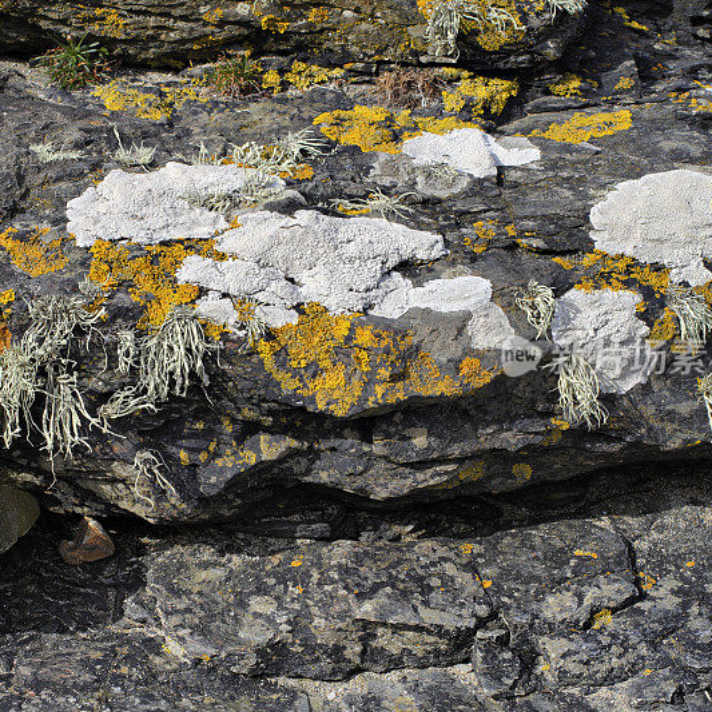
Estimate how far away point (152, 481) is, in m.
4.297
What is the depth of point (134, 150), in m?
5.059
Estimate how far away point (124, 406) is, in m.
4.195
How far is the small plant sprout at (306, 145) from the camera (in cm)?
522.7
